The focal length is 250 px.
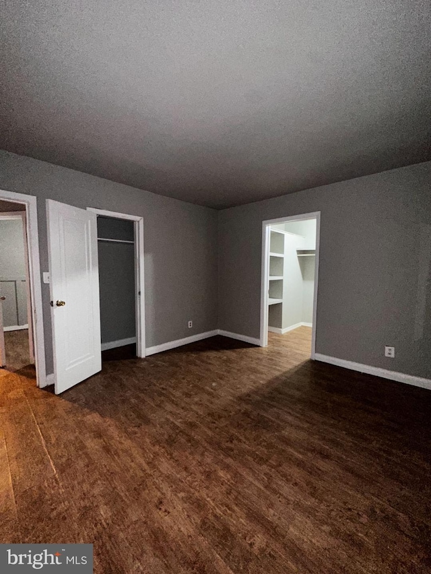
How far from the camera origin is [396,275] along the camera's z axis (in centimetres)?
300

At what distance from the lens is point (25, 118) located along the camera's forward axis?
1.95 metres

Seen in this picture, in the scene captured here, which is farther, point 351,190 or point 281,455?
point 351,190

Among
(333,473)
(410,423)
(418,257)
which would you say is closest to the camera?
(333,473)

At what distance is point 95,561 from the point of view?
1144mm

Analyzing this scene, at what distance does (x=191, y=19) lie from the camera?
1.15 m

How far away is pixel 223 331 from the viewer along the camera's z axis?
504cm

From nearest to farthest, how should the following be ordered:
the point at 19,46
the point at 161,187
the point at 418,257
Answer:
the point at 19,46, the point at 418,257, the point at 161,187

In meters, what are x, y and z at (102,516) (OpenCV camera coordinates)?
(-0.62, 1.26, 1.36)

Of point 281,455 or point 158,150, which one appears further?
point 158,150

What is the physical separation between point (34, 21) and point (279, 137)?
1.74 metres

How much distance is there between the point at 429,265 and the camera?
2789mm

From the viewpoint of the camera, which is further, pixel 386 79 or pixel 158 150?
pixel 158 150

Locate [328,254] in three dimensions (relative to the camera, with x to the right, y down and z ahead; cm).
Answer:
(163, -47, 354)

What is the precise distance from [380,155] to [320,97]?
1364 mm

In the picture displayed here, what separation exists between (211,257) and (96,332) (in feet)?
8.28

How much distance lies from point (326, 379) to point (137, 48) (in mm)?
3519

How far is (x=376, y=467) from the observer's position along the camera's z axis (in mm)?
1715

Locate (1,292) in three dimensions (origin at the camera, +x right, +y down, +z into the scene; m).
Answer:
(-4.70, 0.13, 5.41)

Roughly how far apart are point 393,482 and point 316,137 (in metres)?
2.67

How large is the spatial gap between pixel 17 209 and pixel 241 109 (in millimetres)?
3768

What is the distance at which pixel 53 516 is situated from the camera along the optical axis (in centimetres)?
135

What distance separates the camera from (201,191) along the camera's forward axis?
3.72 meters
